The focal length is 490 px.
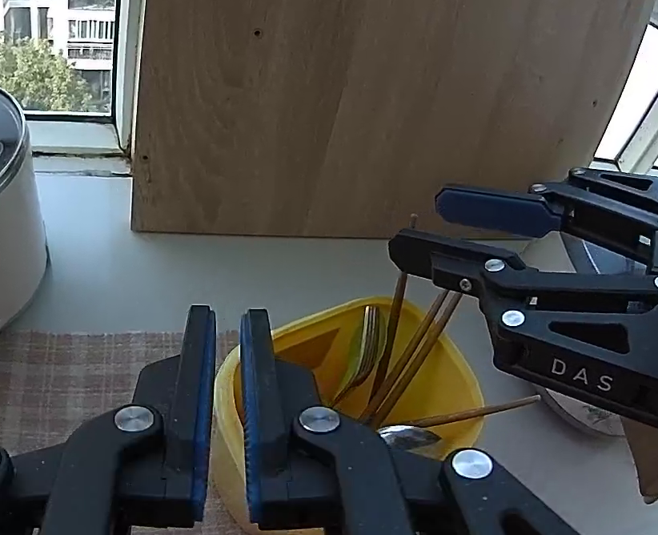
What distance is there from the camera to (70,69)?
44.0 cm

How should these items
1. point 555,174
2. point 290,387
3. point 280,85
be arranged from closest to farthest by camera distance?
point 290,387, point 280,85, point 555,174

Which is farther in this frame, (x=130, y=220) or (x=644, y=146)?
(x=644, y=146)

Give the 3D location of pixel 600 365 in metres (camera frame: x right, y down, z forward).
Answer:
(0.077, 0.029, 0.121)

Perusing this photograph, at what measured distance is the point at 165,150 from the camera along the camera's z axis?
40.0cm

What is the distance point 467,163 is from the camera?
0.514 m

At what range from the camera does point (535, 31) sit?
42.3 cm

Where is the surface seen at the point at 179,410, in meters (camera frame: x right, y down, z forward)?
(-0.024, 0.025, 0.078)

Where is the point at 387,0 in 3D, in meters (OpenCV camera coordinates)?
(0.056, -0.214, 0.362)

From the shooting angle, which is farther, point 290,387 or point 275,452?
point 290,387

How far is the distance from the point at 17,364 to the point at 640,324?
15.48 inches

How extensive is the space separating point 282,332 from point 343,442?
0.195 m

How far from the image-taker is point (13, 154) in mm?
267

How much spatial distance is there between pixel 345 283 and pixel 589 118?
362mm

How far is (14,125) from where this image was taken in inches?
11.14

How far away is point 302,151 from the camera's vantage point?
0.444 m

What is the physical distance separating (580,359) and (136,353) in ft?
1.107

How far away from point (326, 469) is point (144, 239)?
0.420 meters

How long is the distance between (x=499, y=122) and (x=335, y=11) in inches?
8.85

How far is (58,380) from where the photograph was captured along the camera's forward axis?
0.334 metres

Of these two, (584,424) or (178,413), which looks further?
(584,424)

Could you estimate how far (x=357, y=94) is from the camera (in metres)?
0.418

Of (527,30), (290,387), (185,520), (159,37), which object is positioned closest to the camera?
(185,520)
